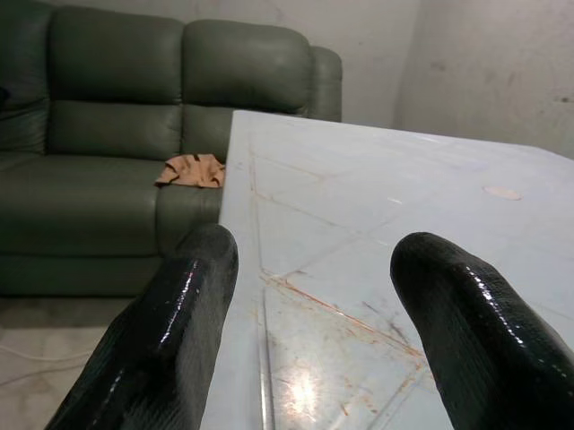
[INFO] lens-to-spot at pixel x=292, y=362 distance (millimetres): 208
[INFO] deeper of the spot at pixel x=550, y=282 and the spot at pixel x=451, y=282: spot at pixel x=550, y=282
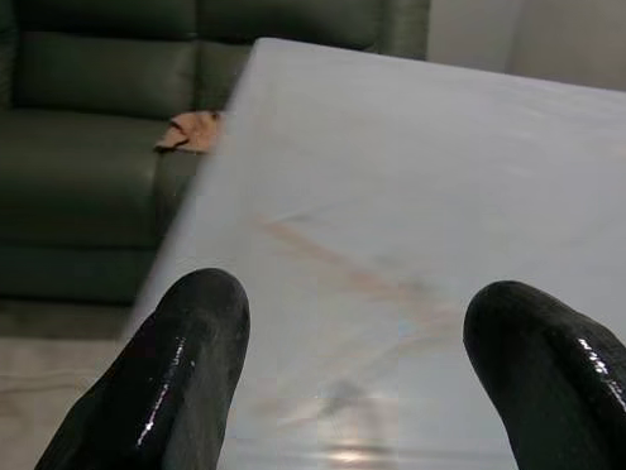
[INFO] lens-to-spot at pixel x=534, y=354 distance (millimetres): 78
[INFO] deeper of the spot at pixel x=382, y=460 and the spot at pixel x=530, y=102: spot at pixel x=530, y=102
